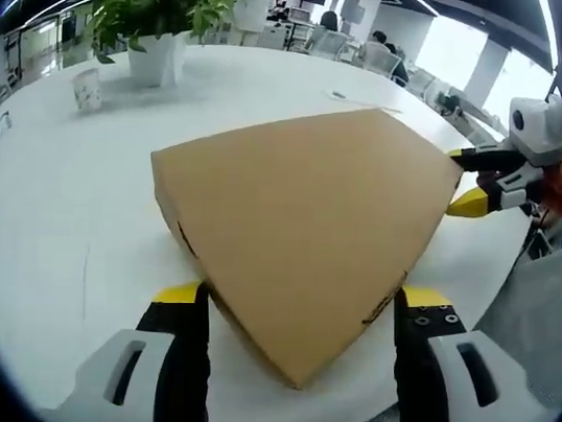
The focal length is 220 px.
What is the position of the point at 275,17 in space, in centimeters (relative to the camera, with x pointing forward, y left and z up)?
(351.0, 23.0, 424.1)

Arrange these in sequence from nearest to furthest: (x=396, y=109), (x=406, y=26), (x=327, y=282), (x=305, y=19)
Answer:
(x=327, y=282) → (x=396, y=109) → (x=305, y=19) → (x=406, y=26)

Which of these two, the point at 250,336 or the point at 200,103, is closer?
the point at 250,336

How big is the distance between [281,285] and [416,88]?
4.520m

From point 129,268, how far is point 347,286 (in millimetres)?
179

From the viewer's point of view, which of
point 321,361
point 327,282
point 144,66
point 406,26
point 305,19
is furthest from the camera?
point 406,26

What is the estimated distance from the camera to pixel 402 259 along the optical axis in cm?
11.0

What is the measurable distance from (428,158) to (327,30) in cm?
312.6

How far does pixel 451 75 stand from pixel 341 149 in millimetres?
5948

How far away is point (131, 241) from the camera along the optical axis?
6.89 inches

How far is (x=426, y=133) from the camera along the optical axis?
537 millimetres

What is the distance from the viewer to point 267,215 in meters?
0.113

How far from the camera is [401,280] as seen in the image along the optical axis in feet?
0.339

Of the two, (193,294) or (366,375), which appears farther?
(366,375)

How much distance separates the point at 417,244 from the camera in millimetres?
119

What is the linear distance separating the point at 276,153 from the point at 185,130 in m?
0.224

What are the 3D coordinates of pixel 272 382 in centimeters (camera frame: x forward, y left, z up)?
(13.0, 1.0, -13.0)

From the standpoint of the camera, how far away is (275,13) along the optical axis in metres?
3.460

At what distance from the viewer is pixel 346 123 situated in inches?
7.84

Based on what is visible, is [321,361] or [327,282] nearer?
[321,361]

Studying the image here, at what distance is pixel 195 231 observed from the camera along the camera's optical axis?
0.100 metres

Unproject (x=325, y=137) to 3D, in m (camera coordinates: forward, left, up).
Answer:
(0.173, -0.036, 0.060)

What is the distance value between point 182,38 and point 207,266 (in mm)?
498
